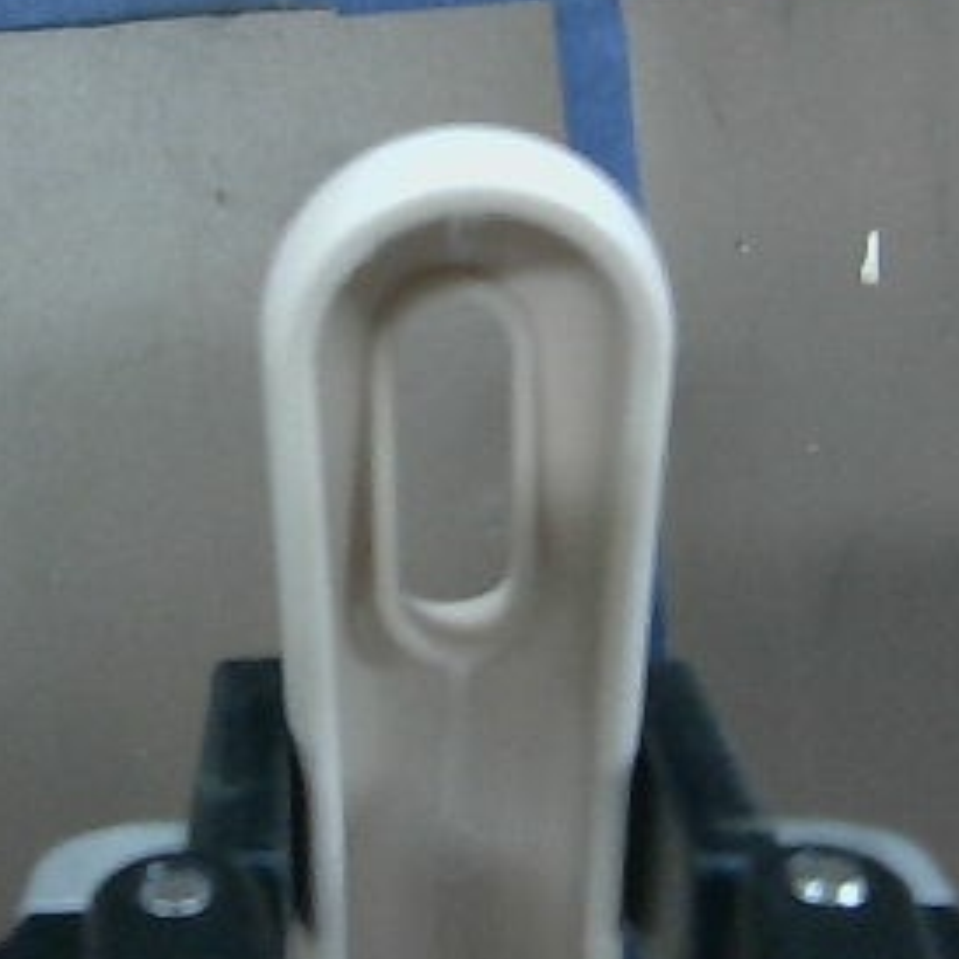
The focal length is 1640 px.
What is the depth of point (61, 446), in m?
0.254
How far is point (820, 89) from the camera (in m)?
0.244
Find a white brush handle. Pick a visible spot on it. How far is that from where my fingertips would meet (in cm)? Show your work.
Where the fingertips would meet: pixel (460, 737), depth ≈ 15.9 cm
White brush handle: pixel (460, 726), depth ≈ 15.4 cm
Ahead = object depth − fingertip depth = 15.4 − 15.9 = -0.5 cm
Right of the fingertips ≈ 0.0 cm
Down from the fingertips ≈ -0.2 cm
Distance = √(ahead² + right² + down²) = √((-0.5)² + 0.0² + (-0.2)²) = 0.5 cm
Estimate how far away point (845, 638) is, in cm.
24.6
